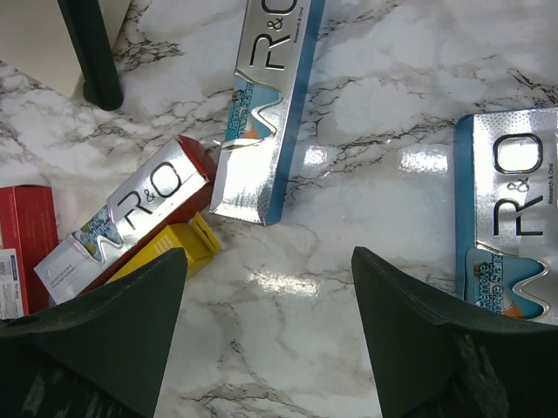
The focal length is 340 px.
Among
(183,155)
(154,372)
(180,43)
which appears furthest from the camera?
(180,43)

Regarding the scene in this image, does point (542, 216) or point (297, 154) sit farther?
point (297, 154)

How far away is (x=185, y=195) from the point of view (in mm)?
258

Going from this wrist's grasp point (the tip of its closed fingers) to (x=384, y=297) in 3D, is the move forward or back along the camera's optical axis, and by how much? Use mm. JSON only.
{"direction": "back", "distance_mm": 47}

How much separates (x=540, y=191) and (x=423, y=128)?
8.6cm

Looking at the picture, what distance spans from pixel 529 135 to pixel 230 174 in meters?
0.190

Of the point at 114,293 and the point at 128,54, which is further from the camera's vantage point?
the point at 128,54

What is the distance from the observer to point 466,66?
240 millimetres

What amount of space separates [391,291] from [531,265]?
0.520ft

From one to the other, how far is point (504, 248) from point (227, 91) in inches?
9.20

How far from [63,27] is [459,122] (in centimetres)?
33.5

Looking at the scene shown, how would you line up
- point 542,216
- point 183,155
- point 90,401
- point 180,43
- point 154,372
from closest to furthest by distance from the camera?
point 90,401 → point 154,372 → point 542,216 → point 183,155 → point 180,43

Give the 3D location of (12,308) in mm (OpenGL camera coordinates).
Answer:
(-250, -91, -314)

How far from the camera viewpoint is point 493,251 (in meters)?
0.206

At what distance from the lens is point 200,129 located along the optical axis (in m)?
0.298

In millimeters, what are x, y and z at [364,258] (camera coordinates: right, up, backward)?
(31, -18, -127)

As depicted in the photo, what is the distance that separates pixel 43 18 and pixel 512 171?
1.288 ft

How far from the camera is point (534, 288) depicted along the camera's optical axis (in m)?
0.202

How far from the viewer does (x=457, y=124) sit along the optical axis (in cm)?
23.4

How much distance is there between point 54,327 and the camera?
0.221 ft

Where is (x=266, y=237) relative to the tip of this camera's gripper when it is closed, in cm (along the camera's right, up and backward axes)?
(-0.7, -0.3, -13.8)

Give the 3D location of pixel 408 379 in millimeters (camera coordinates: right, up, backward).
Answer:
(32, -42, -85)

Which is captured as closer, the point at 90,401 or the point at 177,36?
the point at 90,401

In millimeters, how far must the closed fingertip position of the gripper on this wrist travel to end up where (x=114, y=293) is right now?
68

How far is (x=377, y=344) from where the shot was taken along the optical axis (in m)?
0.112

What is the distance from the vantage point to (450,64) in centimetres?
24.3

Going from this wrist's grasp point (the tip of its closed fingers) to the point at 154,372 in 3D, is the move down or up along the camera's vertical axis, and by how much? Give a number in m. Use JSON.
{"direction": "down", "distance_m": 0.033}
